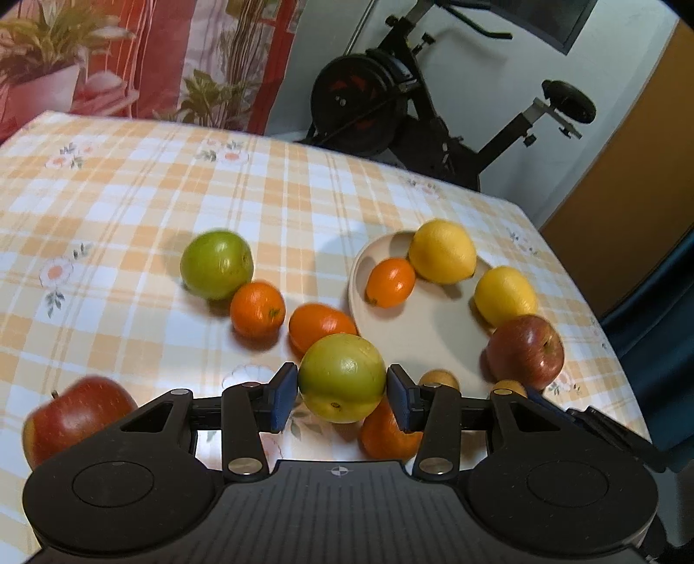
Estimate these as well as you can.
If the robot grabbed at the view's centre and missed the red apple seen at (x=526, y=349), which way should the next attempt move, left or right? Right
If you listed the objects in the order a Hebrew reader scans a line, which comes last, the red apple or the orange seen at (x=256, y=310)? The orange
